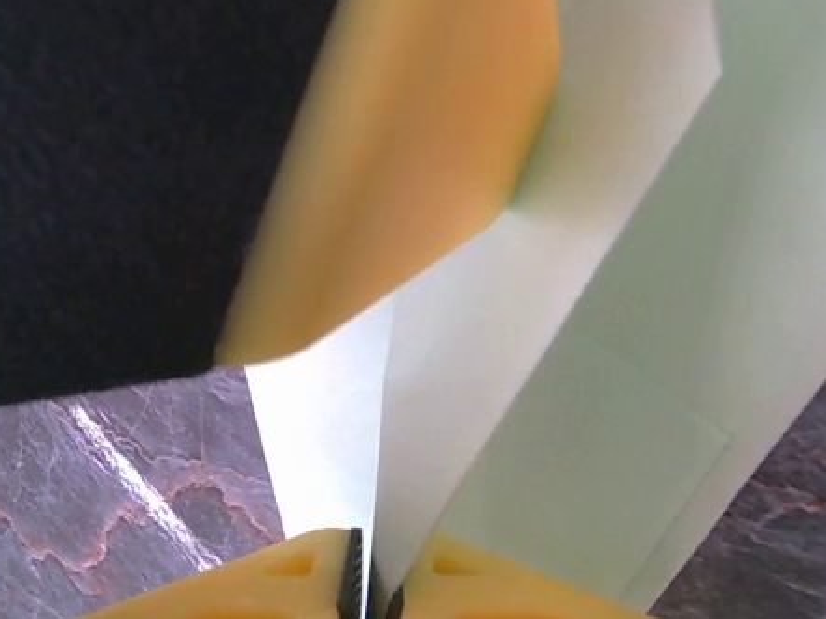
[INFO] delta to the paper near (646, 275) (gripper frame): right 3 cm, up 4 cm and forward 1 cm
